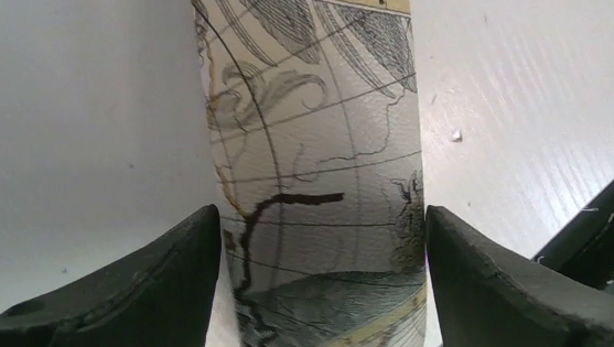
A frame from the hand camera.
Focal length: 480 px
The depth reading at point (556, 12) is 0.186 m.
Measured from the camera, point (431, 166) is 0.181 m away.
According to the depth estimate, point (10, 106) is 0.136 m from the camera.
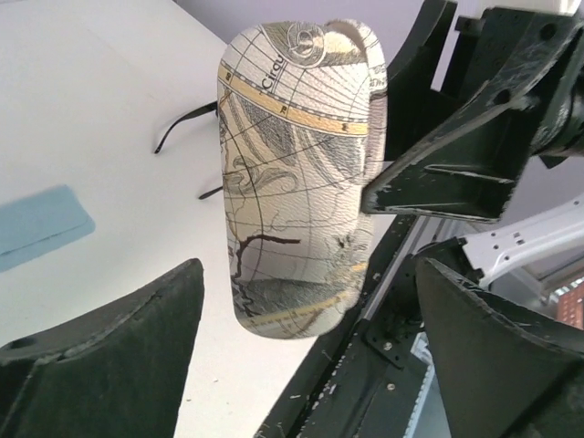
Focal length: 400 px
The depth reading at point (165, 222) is 0.532 m.
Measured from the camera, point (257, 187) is 0.167 m away.
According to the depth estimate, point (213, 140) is 0.652 m from the camera.
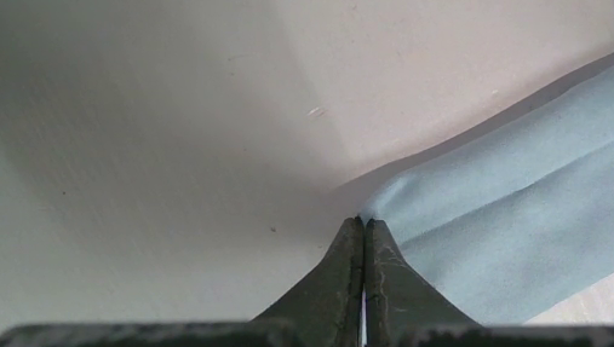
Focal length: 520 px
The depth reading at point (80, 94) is 0.138 m.
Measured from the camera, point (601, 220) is 0.162 m away.
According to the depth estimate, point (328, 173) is 0.149 m from the camera.
